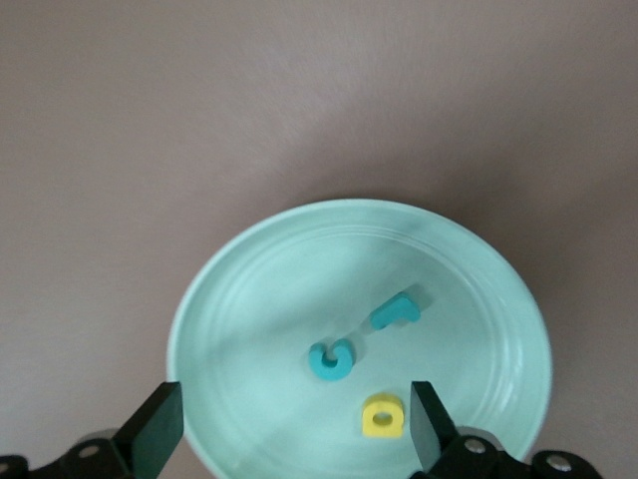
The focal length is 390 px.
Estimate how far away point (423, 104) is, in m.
0.19
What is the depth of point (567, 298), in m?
0.21
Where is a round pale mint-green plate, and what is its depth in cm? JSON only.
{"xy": [300, 279], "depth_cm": 20.9}
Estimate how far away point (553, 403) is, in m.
0.22
